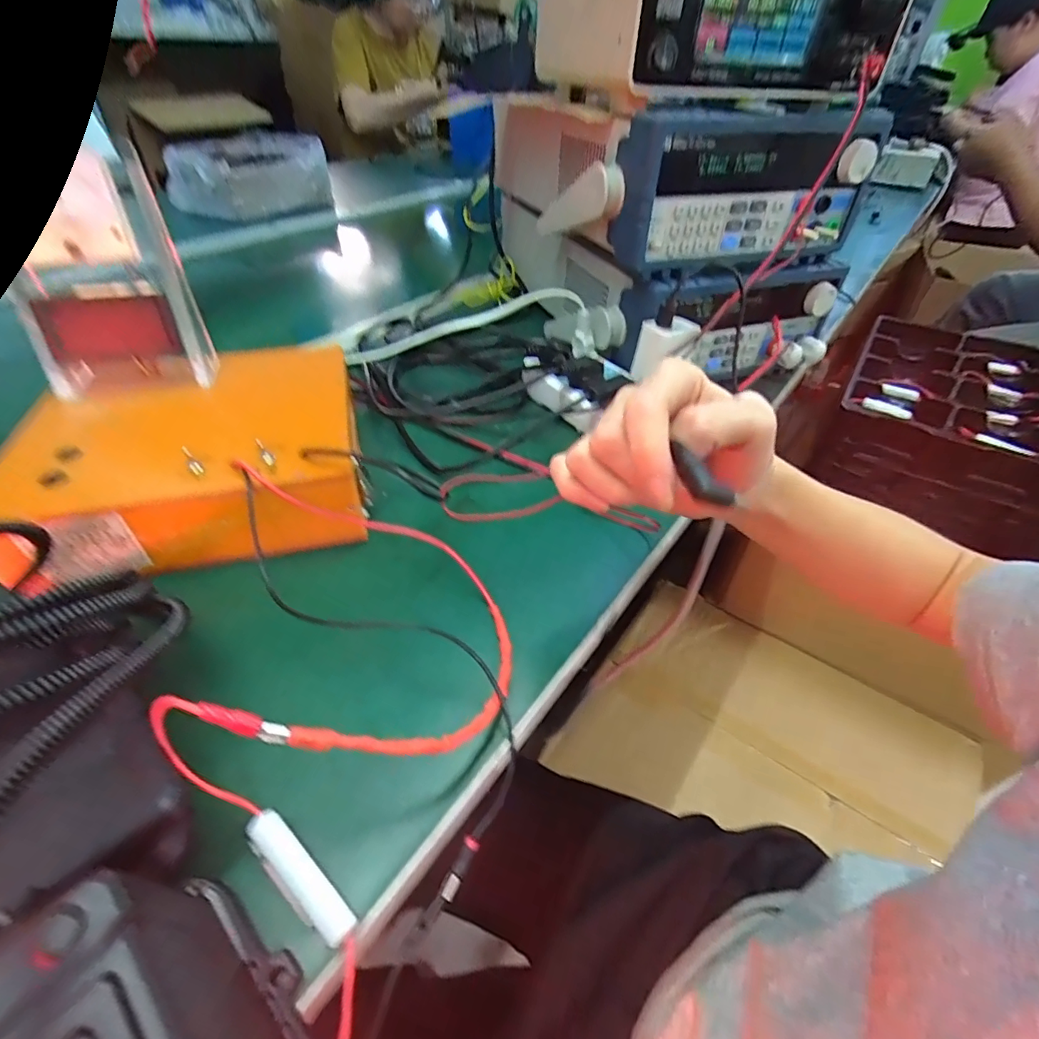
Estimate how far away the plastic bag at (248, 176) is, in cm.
97.2
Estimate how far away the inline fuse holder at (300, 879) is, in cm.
20.1
